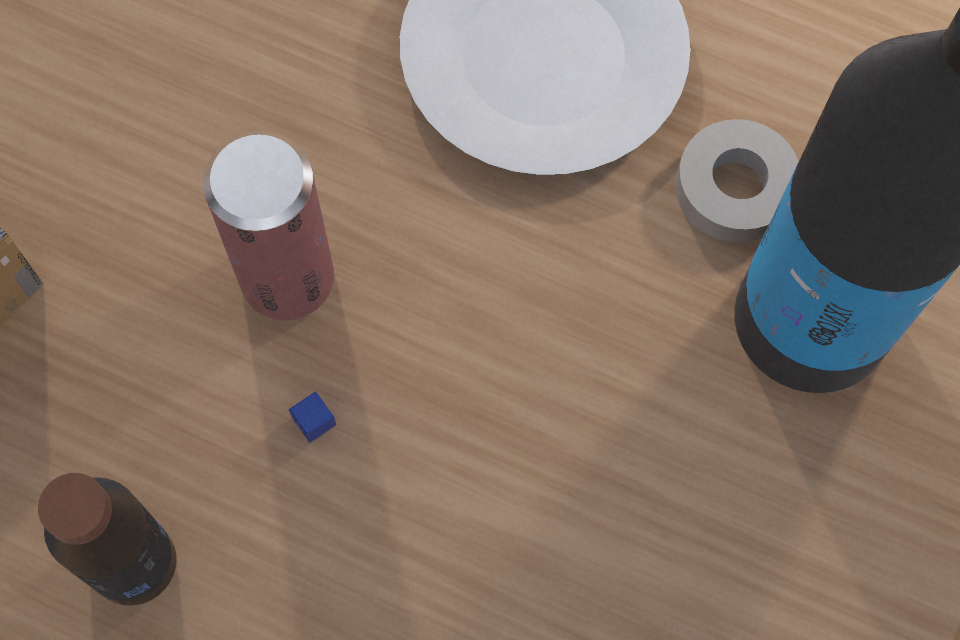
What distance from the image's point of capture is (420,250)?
0.857 metres

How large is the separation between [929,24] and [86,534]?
1.893ft

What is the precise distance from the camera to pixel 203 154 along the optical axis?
2.876 ft

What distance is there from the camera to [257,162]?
0.727m

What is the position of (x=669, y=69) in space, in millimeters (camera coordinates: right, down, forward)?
(111, -147, 883)

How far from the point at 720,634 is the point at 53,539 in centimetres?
34.0

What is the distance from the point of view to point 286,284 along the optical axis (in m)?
0.788

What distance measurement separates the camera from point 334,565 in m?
0.795

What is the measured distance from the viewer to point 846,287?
692mm

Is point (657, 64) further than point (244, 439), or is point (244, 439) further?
point (657, 64)

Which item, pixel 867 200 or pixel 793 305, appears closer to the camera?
pixel 867 200

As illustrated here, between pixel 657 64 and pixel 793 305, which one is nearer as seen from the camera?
pixel 793 305

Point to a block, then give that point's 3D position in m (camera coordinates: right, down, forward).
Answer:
[312,417], at (-0.089, 0.052, 0.805)

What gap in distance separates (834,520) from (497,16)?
0.355 meters

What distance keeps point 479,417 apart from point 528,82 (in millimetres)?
207

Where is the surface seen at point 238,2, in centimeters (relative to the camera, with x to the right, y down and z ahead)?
(-14.6, -19.2, 91.2)

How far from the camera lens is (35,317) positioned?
2.760ft

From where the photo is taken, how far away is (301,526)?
80.2 cm
